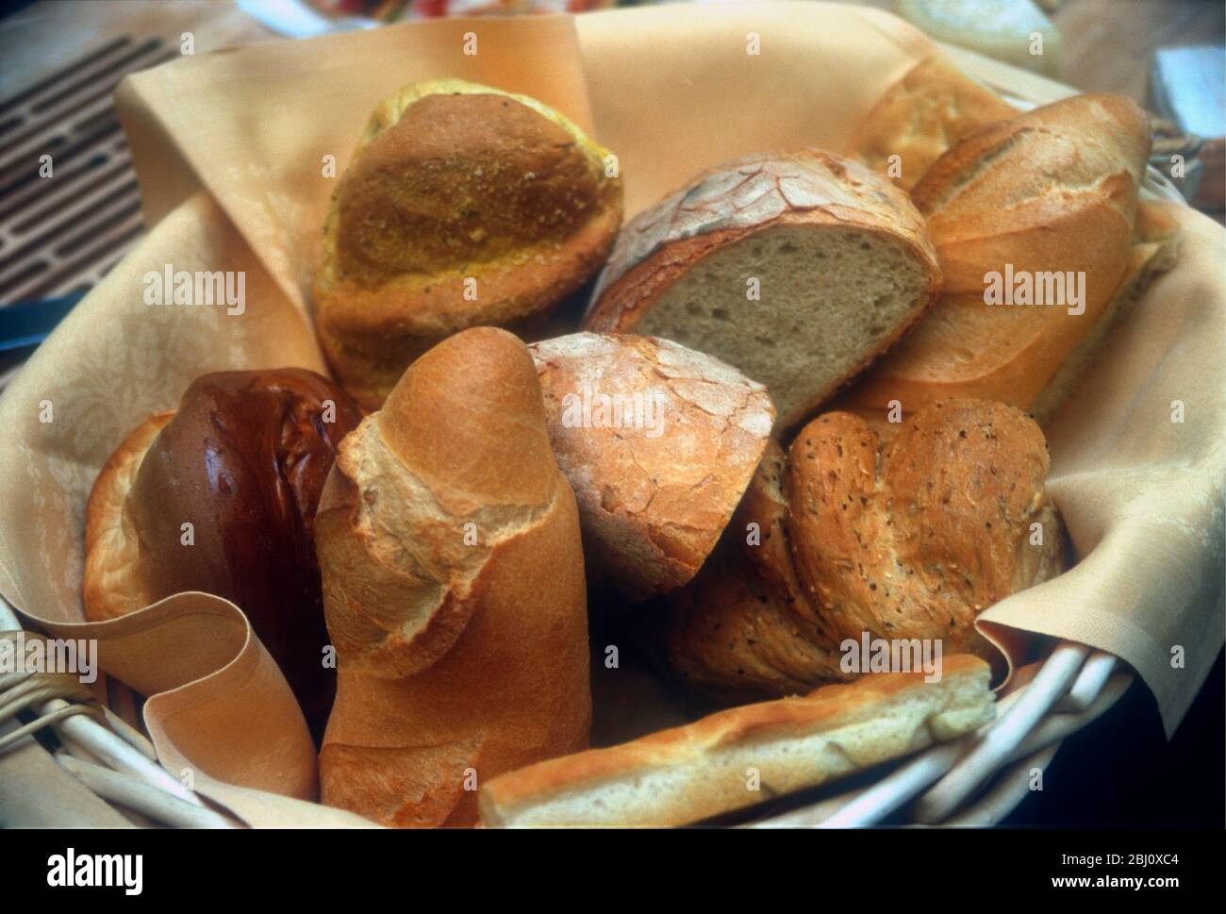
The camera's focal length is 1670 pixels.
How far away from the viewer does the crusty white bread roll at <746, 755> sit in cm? 45.1
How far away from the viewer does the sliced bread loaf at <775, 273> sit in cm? 57.7
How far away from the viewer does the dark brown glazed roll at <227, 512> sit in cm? 51.5
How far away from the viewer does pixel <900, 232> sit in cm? 56.4
